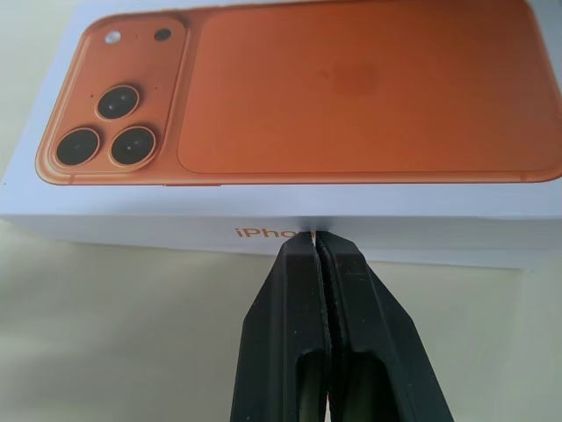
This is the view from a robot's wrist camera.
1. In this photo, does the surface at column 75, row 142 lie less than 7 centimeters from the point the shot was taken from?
no
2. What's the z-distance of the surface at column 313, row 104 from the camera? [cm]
It's about 10.0 centimeters away.
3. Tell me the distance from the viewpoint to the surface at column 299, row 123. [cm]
Estimated at 9.9 centimeters.
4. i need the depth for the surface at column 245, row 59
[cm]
Roughly 11.1 centimeters.
